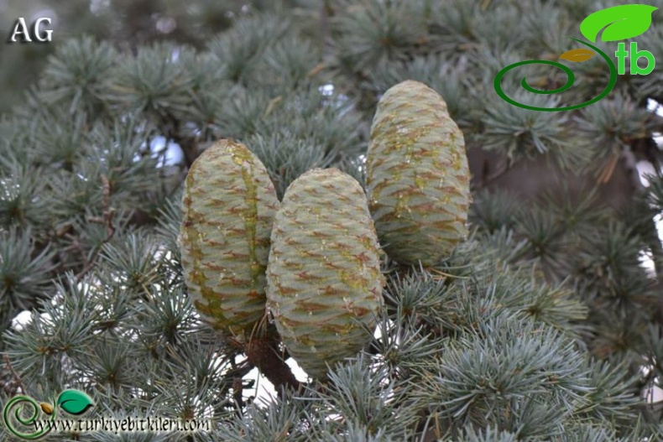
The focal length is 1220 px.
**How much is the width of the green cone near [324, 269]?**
Approximately 5.0 cm.

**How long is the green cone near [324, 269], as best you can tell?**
Somewhere around 9.2 cm.

